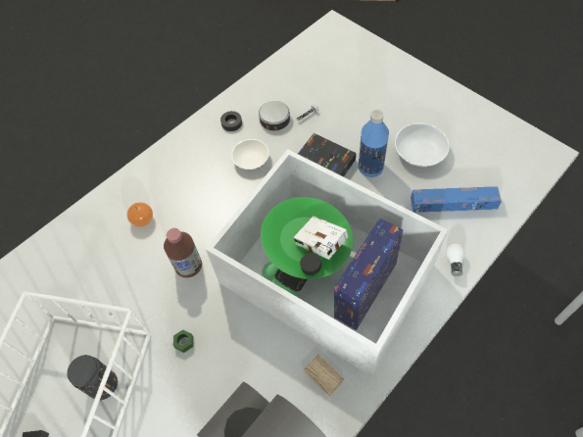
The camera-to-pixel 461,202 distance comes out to 131 cm.
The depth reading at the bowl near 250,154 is 146 cm.
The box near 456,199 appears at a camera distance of 131 cm.
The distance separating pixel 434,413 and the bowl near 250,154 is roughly 107 cm.
